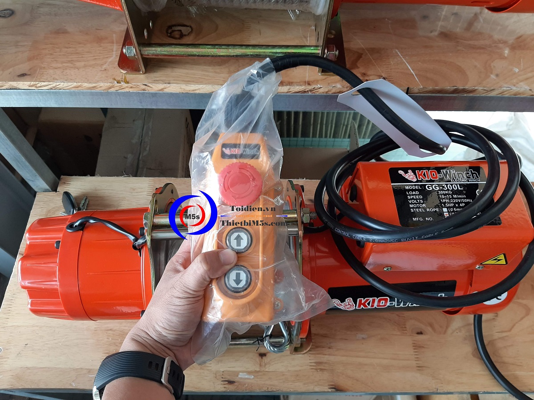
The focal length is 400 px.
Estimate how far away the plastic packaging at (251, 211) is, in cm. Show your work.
Opposite edges: (243, 68), (301, 320)
Physical size ≈ 25.2 cm
Size in the image = √((301 - 243)² + (320 - 68)²) = 259 px
Distance = focal length · physical size / size in the image = 400 · 25.2 / 259 = 38.9 cm
